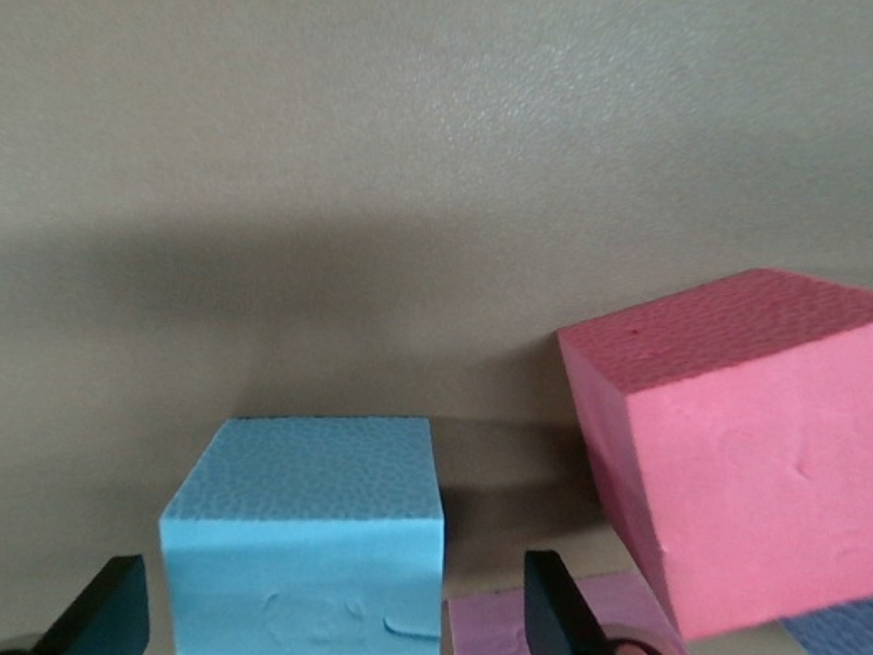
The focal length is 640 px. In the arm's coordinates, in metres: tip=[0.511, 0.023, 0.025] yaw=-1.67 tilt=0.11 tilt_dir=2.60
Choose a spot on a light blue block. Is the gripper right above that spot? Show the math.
Light blue block: at (302, 576)
Where the gripper would land: (336, 564)
Error right in the picture: about -0.004 m
Error up in the picture: about 0.016 m
Picture right, in the arm's axes = (cos(yaw), sin(yaw)) = (cos(-1.67), sin(-1.67)) = (-0.099, -0.995)
Picture up, in the arm's axes = (-sin(yaw), cos(yaw)) = (0.995, -0.099)
Move = error right * picture right + error up * picture up = -0.004 * (-0.099, -0.995) + 0.016 * (0.995, -0.099) = (0.016, 0.002) m
New position = tip + move = (0.511, 0.023) + (0.016, 0.002) = (0.527, 0.025) m
Distance to move = sqrt(0.016^2 + 0.002^2) = 0.016 m
Lined up (within 0.02 m)? 0.016 < 0.02, so yes
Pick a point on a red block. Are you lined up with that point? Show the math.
Red block: at (737, 445)
Where the gripper would land: (336, 564)
Error right in the picture: about 0.083 m
Error up in the picture: about 0.043 m
Picture right, in the arm's axes = (cos(yaw), sin(yaw)) = (cos(-1.67), sin(-1.67)) = (-0.099, -0.995)
Picture up, in the arm's axes = (-sin(yaw), cos(yaw)) = (0.995, -0.099)
Move = error right * picture right + error up * picture up = 0.083 * (-0.099, -0.995) + 0.043 * (0.995, -0.099) = (0.035, -0.087) m
New position = tip + move = (0.511, 0.023) + (0.035, -0.087) = (0.546, -0.064) m
Distance to move = sqrt(0.035^2 + (-0.087)^2) = 0.094 m
Lined up (within 0.02 m)? 0.094 >= 0.02, so no
